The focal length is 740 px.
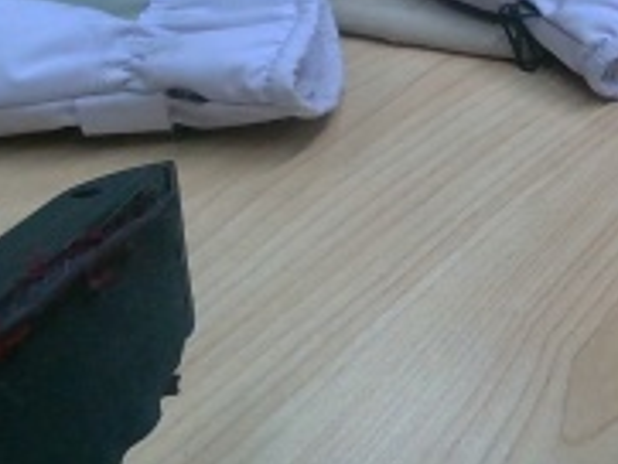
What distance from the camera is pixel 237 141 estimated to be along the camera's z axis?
255 millimetres

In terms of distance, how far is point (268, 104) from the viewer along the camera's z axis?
0.235 m

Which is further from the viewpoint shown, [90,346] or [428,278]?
[428,278]

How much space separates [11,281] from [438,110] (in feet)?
0.679

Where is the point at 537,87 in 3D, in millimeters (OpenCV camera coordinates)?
(85, -54, 266)

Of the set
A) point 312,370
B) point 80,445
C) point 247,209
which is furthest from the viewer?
point 247,209

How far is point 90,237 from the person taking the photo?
0.079 m

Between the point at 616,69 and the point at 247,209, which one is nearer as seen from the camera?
the point at 247,209

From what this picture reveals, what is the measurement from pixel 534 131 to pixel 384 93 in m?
0.059

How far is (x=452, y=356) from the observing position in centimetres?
17.1

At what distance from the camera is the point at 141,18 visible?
0.268 metres

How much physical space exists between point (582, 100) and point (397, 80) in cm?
7.0

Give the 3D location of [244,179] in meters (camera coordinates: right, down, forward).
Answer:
(-0.019, -0.017, 0.238)

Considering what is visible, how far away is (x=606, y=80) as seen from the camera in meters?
0.250

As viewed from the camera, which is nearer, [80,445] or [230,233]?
[80,445]

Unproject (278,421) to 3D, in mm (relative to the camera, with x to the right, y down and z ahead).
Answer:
(-5, 39, 164)

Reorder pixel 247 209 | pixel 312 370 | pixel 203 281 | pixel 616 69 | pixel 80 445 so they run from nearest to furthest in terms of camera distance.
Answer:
pixel 80 445 < pixel 312 370 < pixel 203 281 < pixel 247 209 < pixel 616 69

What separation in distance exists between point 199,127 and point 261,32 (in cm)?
4.0

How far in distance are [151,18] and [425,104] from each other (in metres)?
0.098

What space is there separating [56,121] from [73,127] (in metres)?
0.018

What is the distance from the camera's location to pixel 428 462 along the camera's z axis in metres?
0.150

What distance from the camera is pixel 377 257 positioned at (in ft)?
0.658

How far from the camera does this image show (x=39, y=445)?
0.234 ft
